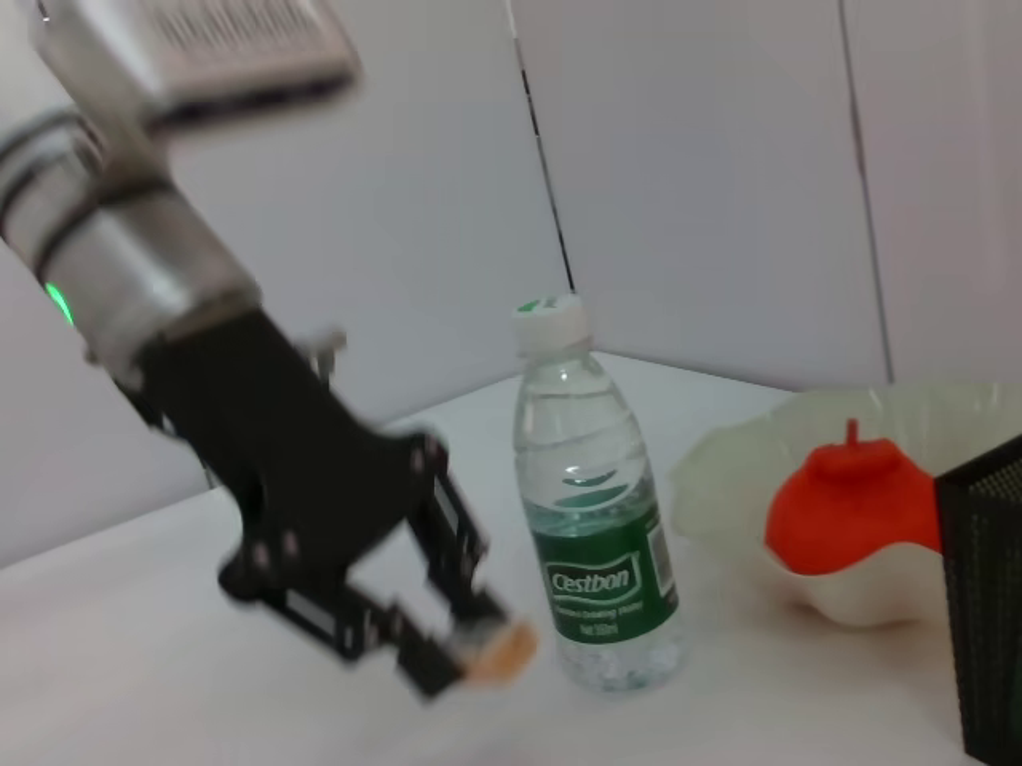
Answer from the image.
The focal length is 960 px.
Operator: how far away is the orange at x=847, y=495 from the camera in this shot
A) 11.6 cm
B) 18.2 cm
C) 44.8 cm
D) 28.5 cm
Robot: C
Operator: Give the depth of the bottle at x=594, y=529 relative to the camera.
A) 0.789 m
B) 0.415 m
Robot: B
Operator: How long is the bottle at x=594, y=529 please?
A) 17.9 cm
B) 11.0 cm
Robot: A
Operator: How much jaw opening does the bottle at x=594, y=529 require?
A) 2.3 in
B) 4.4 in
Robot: A
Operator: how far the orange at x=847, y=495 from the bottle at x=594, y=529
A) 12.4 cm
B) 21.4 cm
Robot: A
